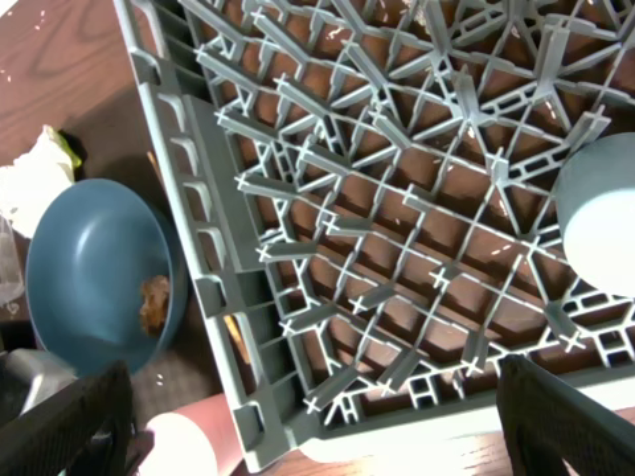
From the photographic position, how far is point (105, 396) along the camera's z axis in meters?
0.083

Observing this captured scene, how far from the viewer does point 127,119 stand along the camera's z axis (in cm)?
46.3

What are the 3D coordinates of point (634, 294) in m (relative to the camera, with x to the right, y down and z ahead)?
(0.151, 0.027, 0.202)

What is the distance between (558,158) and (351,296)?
0.608 ft

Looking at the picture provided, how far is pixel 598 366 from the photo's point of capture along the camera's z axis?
0.931 ft

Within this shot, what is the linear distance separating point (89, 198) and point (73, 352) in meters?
0.162

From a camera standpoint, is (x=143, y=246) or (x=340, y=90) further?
(x=143, y=246)

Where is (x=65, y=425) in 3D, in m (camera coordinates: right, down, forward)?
(-0.042, 0.031, 0.072)

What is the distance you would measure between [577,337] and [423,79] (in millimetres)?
215

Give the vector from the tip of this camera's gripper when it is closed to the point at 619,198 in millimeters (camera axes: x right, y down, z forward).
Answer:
(141, -53, 103)

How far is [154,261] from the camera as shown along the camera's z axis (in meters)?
0.445

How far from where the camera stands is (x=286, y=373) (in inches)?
14.10

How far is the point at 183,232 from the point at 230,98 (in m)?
0.158

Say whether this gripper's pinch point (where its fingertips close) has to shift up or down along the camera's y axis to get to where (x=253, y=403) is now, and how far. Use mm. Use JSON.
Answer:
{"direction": "down", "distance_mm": 84}

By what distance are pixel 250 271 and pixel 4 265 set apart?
0.354 m

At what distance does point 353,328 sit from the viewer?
1.133 feet

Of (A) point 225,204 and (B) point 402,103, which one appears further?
(A) point 225,204

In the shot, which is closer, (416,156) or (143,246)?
(416,156)

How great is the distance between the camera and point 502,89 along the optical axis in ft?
1.009

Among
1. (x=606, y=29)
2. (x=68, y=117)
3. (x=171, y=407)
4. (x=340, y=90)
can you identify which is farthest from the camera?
(x=68, y=117)

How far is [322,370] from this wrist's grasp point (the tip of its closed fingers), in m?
0.289

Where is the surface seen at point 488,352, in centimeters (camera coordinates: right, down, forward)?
(12.6, 8.4, 31.3)

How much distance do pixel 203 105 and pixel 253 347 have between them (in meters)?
0.217

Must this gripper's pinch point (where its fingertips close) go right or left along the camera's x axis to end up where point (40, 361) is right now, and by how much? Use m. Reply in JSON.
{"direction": "left", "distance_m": 0.183}

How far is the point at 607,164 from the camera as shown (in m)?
0.221

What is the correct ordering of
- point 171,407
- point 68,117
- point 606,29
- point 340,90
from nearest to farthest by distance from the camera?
1. point 606,29
2. point 340,90
3. point 171,407
4. point 68,117

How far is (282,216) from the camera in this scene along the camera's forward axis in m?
0.376
